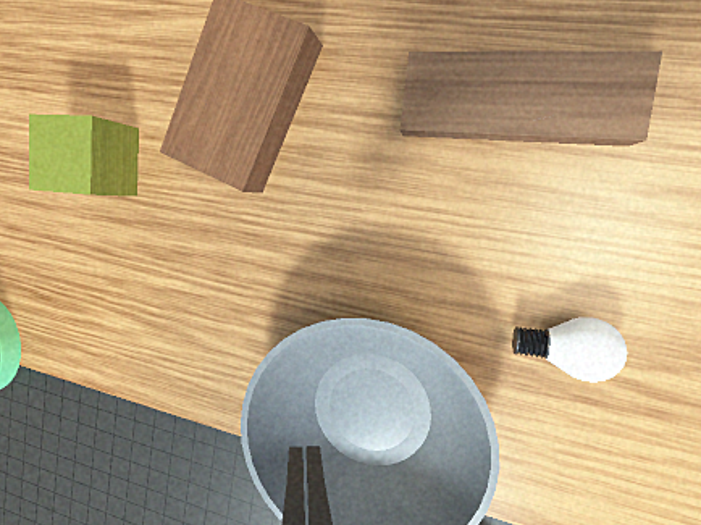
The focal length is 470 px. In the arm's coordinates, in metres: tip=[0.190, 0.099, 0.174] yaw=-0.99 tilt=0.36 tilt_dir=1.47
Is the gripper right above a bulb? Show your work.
Bulb: at (575, 348)
Going straight down, the gripper lands at: (355, 361)
Offset right in the image ≈ 0.088 m
Offset up in the image ≈ 0.017 m
Image right, in the arm's axes = (cos(yaw), sin(yaw)) = (cos(-0.99), sin(-0.99)) = (0.549, -0.836)
Image up, in the arm's axes = (-sin(yaw), cos(yaw)) = (0.836, 0.549)
Move = offset right × image right + offset up × image up = 0.088 × (0.549, -0.836) + 0.017 × (0.836, 0.549) = (0.063, -0.064) m
Target = tip + move = (0.190, 0.099) + (0.063, -0.064) = (0.253, 0.035) m
Length of the move = √(0.063² + (-0.064)²) = 0.090 m
Lined up (within 0.02 m)? 0.090 ≥ 0.02, so no
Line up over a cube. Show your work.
Cube: at (83, 155)
Going straight down, the gripper lands at: (355, 361)
Offset right in the image ≈ -0.121 m
Offset up in the image ≈ 0.101 m
Image right, in the arm's axes = (cos(yaw), sin(yaw)) = (cos(-0.99), sin(-0.99)) = (0.549, -0.836)
Image up, in the arm's axes = (-sin(yaw), cos(yaw)) = (0.836, 0.549)
Move = offset right × image right + offset up × image up = -0.121 × (0.549, -0.836) + 0.101 × (0.836, 0.549) = (0.018, 0.157) m
Target = tip + move = (0.190, 0.099) + (0.018, 0.157) = (0.208, 0.256) m
Length of the move = √(0.018² + 0.157²) = 0.158 m
Lined up before the move (within 0.02 m)? 0.158 ≥ 0.02, so no
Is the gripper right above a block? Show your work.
Block: at (241, 92)
Going straight down, the gripper lands at: (355, 361)
Offset right in the image ≈ -0.045 m
Offset up in the image ≈ 0.125 m
Image right, in the arm's axes = (cos(yaw), sin(yaw)) = (cos(-0.99), sin(-0.99)) = (0.549, -0.836)
Image up, in the arm's axes = (-sin(yaw), cos(yaw)) = (0.836, 0.549)
Move = offset right × image right + offset up × image up = -0.045 × (0.549, -0.836) + 0.125 × (0.836, 0.549) = (0.080, 0.106) m
Target = tip + move = (0.190, 0.099) + (0.080, 0.106) = (0.270, 0.205) m
Length of the move = √(0.080² + 0.106²) = 0.133 m
Lined up (within 0.02 m)? 0.133 ≥ 0.02, so no
